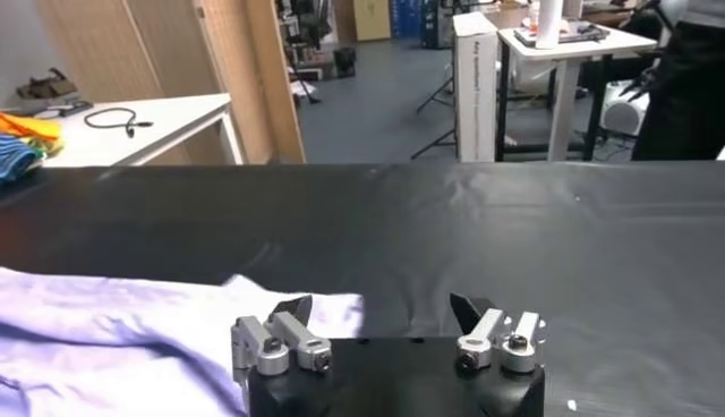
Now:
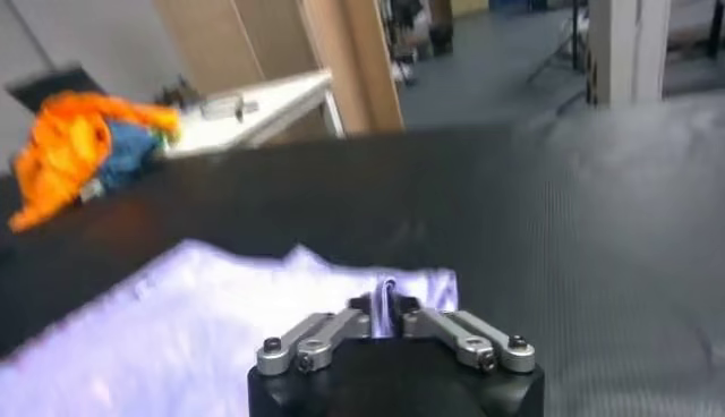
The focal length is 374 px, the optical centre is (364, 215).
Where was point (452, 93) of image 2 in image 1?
[351, 116]
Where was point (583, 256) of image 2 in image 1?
[370, 266]
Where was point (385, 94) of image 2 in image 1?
[285, 115]
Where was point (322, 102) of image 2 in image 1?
[218, 121]
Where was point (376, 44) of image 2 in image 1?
[278, 67]
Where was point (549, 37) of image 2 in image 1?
[437, 74]
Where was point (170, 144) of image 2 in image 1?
[49, 155]
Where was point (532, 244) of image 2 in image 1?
[344, 258]
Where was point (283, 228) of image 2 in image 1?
[169, 244]
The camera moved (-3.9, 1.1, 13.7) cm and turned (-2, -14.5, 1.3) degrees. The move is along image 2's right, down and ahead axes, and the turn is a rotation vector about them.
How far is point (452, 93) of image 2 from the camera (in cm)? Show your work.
Same point in image 1: (351, 116)
Lens distortion: small
With the camera's turn undone = (351, 116) rotated by (2, 14.5, -1.3) degrees = (445, 99)
Parallax in x = 445 - 452 = -7 px, too small to triangulate
Estimated depth ≈ 327.3 cm
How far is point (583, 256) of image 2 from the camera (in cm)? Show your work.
Same point in image 1: (370, 266)
Lens distortion: small
With the camera's turn undone = (370, 266) rotated by (2, 14.5, -1.3) degrees = (468, 253)
Parallax in x = 468 - 583 = -115 px
Pixels from centre = 468 - 364 = 104 px
Depth = (focal length × move right - pixels from centre × move ahead) / parallax = (374 × (-3.9) - 104 × 13.7) / (-115) = (-1458.6 - 1424.8) / (-115) = -2883.4 / (-115) = 25.1 cm
